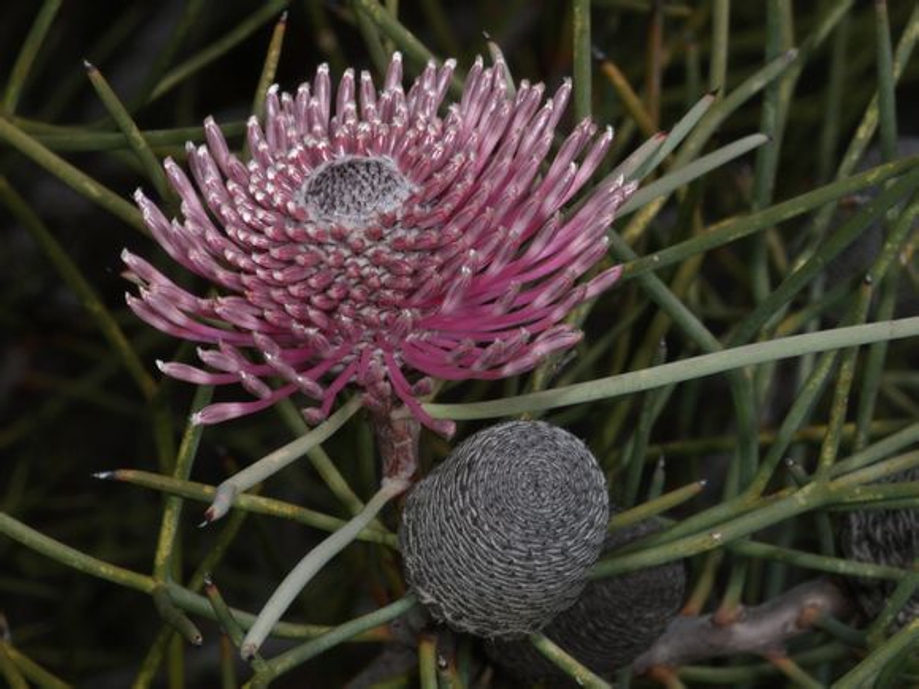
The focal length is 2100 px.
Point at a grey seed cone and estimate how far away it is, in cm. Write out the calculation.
Position in the image: (506, 529)
Endpoints: (438, 620), (575, 437)
Span in the image = sqrt((575 - 438)^2 + (620 - 437)^2) = 229 px
True span ≈ 2.0 cm
Distance = focal length * true span / span in the image = 2100 * 2.0 / 229 = 18.3 cm
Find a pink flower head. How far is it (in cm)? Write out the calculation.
Position in the image: (381, 239)
Endpoints: (129, 301), (628, 187)
Span in the image = sqrt((628 - 129)^2 + (301 - 187)^2) = 512 px
True span ≈ 4.5 cm
Distance = focal length * true span / span in the image = 2100 * 4.5 / 512 = 18.5 cm
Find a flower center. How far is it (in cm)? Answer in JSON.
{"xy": [355, 190], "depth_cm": 18.1}
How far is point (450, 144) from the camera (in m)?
0.187
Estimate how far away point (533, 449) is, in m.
0.185
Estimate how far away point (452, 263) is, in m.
0.182
